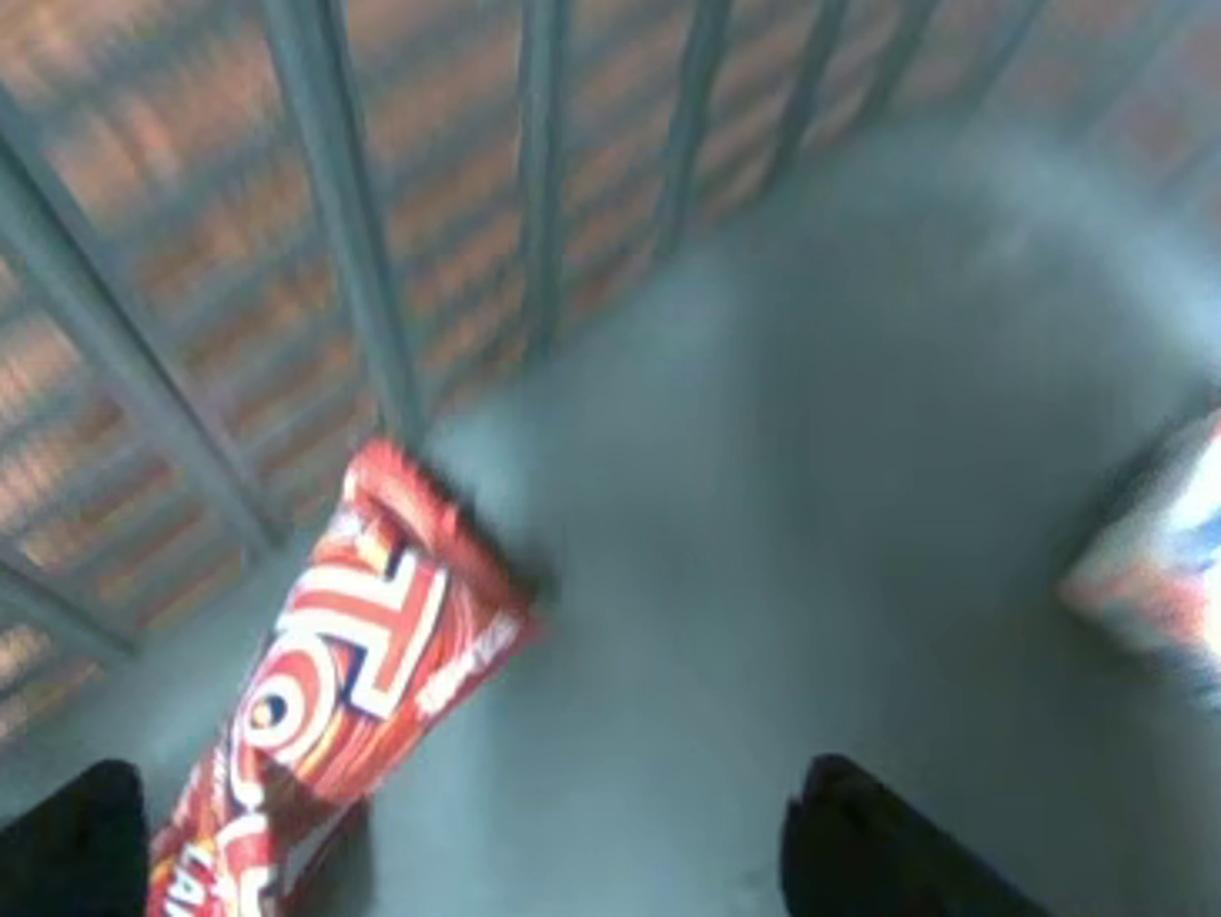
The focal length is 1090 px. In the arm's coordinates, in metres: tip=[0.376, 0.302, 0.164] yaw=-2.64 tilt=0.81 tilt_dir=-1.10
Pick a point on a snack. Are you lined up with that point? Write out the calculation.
Snack: pixel (406, 607)
Where the gripper would land if lowered straight down: (437, 828)
Error right in the image ~ -0.006 m
Error up in the image ~ 0.039 m
Image right, in the arm's axes = (cos(yaw), sin(yaw)) = (cos(-2.64), sin(-2.64)) = (-0.877, -0.481)
Image up, in the arm's axes = (-sin(yaw), cos(yaw)) = (0.481, -0.877)
Move = error right * image right + error up * image up = -0.006 * (-0.877, -0.481) + 0.039 * (0.481, -0.877) = (0.024, -0.031) m
Goal = tip + move = (0.376, 0.302) + (0.024, -0.031) = (0.400, 0.271) m
Distance to move = sqrt(0.024**2 + (-0.031)**2) = 0.039 m
Lined up (within 0.02 m)? 0.039 >= 0.02, so no
